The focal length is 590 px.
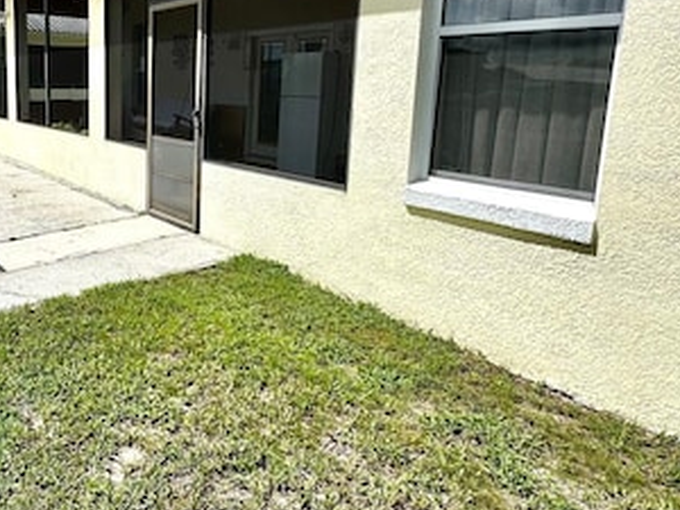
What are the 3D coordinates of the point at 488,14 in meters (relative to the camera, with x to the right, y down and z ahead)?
(0.76, -1.32, 3.36)

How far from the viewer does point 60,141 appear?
7.26 meters

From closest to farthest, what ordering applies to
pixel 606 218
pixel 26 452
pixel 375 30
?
pixel 26 452 → pixel 606 218 → pixel 375 30

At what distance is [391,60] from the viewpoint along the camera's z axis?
368 cm

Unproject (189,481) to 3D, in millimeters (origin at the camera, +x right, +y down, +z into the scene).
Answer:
(-587, 846, 2258)

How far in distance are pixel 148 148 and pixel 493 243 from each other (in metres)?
3.73

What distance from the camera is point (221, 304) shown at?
3.83m

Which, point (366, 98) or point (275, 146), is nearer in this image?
point (366, 98)

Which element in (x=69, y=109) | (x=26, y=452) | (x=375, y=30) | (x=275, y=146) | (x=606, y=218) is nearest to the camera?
(x=26, y=452)

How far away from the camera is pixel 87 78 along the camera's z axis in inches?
257

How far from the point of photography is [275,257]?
4.69 metres

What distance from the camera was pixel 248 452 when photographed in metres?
2.46

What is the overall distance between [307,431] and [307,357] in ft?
2.14

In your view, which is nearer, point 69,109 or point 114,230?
point 114,230

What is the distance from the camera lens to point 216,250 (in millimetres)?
4976

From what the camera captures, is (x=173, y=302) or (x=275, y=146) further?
(x=275, y=146)

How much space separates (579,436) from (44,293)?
3130 millimetres

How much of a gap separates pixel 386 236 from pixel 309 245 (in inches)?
27.8

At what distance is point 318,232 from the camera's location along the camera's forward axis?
4315 mm

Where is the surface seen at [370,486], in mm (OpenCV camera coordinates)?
(72, 844, 2416)

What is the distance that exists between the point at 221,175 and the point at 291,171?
800mm

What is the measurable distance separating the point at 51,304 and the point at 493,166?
2804mm

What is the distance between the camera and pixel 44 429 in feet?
7.80
